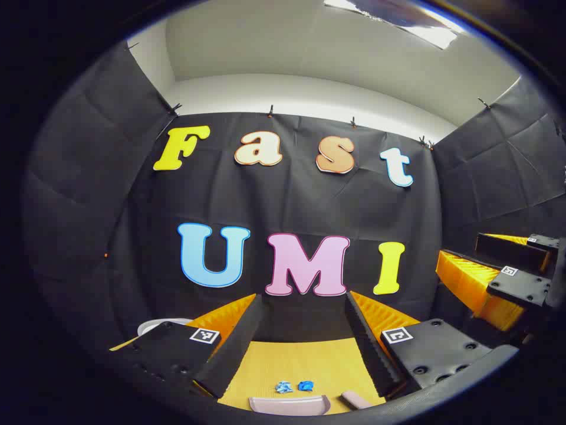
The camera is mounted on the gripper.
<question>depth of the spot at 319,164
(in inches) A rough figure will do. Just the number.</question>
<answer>23</answer>
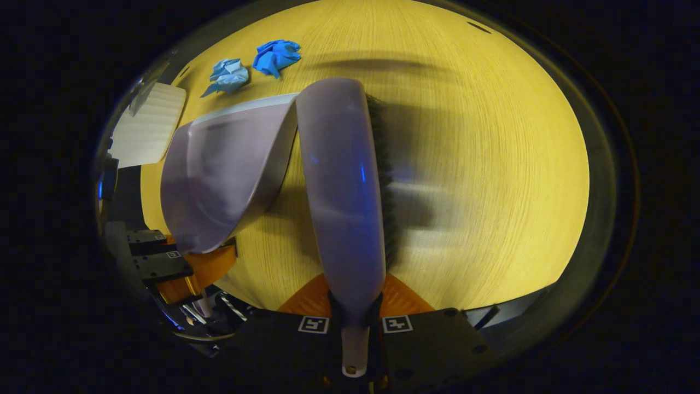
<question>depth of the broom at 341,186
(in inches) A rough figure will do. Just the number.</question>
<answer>3</answer>
